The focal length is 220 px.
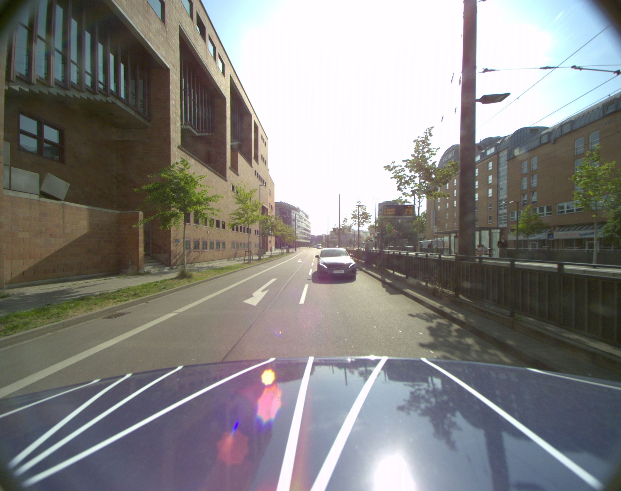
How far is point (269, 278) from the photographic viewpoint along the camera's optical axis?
11777 millimetres

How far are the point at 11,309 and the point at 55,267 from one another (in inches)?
153

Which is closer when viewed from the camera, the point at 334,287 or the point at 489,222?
the point at 334,287

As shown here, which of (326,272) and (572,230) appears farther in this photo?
(572,230)

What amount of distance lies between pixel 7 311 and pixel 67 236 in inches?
186

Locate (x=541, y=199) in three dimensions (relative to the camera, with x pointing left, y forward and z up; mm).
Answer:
(-36203, 34354, 7584)

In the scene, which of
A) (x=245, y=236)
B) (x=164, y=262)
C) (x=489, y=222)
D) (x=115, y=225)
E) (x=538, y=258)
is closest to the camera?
(x=115, y=225)

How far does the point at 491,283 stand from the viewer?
3.96m

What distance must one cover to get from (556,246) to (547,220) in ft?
13.1

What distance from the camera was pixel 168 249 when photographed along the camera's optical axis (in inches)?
550

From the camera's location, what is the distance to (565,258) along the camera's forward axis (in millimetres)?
13698

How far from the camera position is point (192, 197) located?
945cm

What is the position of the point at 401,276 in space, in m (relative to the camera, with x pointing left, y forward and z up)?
(-3.39, 8.23, -1.08)

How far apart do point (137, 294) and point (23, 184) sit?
225 inches

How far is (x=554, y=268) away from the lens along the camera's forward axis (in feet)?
38.2

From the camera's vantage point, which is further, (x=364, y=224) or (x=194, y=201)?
(x=364, y=224)

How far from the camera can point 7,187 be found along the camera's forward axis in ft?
24.4

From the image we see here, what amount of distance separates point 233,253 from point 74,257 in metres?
14.6

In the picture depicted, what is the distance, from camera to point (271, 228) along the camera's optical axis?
29.2m

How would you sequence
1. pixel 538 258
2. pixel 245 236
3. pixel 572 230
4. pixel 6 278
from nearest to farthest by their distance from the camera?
pixel 6 278 → pixel 538 258 → pixel 245 236 → pixel 572 230

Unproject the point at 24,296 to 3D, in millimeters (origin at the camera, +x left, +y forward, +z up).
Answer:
(9503, 7217, -1594)

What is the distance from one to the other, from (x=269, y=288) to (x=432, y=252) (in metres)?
24.4

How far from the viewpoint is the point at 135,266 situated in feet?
37.7
